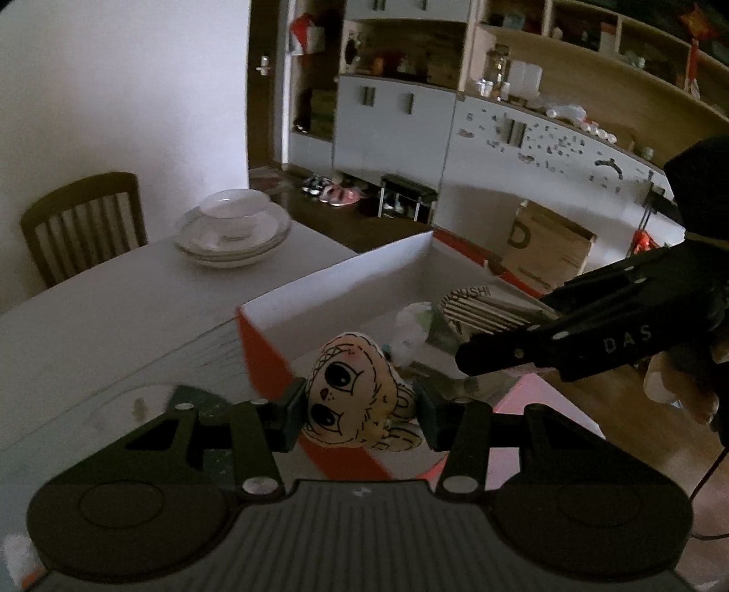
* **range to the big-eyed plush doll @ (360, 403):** 5.0 inches.
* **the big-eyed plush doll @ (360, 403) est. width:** 1.7 inches.
